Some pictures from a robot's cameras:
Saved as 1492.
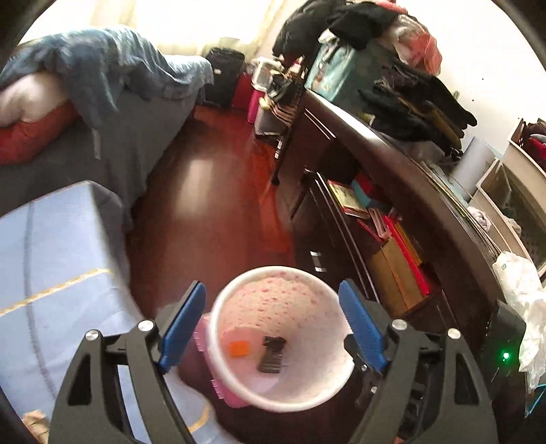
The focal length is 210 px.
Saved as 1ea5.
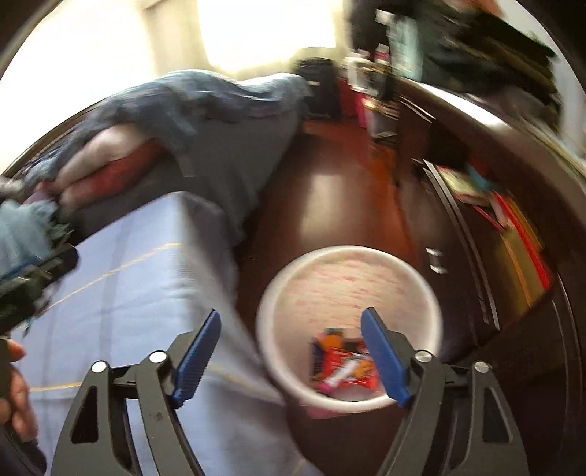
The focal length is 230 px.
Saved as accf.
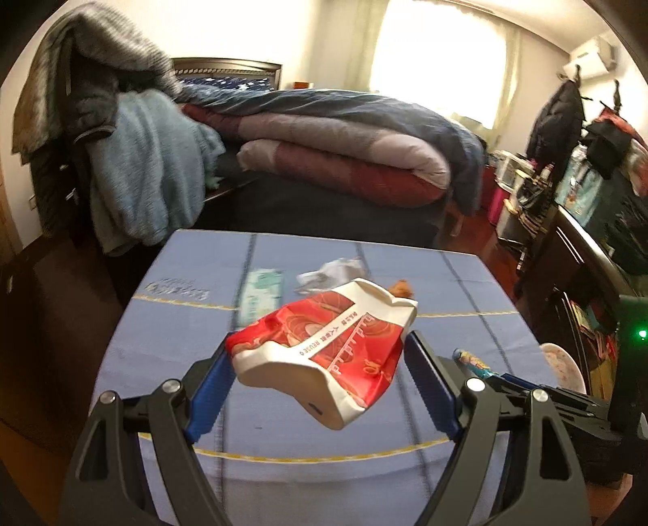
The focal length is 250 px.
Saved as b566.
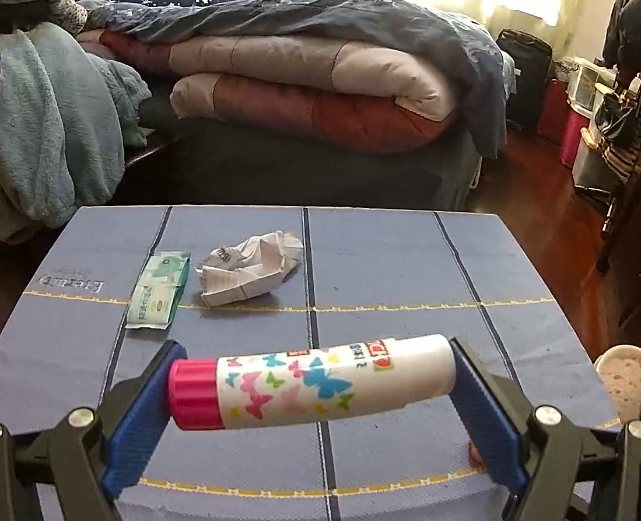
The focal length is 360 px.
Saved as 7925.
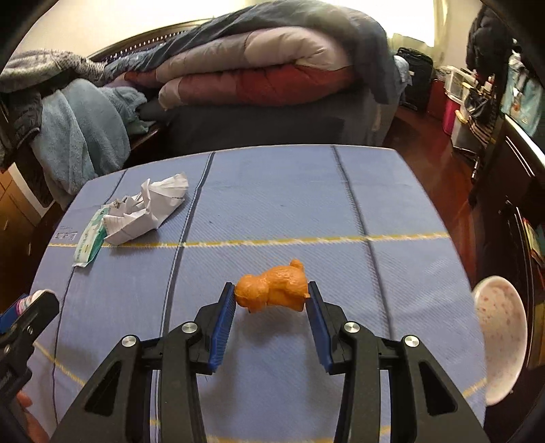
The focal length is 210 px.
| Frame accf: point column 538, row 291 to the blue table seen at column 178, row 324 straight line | 144 centimetres. |
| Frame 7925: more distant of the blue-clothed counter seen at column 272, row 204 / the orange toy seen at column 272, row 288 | The blue-clothed counter. |
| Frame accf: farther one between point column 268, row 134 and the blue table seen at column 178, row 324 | Point column 268, row 134. |
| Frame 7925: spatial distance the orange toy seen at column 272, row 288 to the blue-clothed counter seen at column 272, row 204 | 11 centimetres. |
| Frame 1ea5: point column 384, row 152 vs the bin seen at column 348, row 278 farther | Point column 384, row 152. |
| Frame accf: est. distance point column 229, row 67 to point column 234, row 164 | 196 centimetres. |
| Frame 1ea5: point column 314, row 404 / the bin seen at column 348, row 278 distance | 21 centimetres. |
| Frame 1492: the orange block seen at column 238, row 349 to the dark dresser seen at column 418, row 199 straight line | 50 centimetres. |
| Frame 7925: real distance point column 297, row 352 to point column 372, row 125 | 41 centimetres. |
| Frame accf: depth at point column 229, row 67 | 163 centimetres. |
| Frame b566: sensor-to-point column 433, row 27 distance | 41 centimetres. |
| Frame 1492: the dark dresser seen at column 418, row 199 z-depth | 36 centimetres. |
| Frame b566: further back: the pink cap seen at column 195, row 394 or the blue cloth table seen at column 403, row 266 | The blue cloth table. |
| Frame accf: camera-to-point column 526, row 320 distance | 96 centimetres. |
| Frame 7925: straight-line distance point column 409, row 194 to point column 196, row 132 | 55 centimetres. |
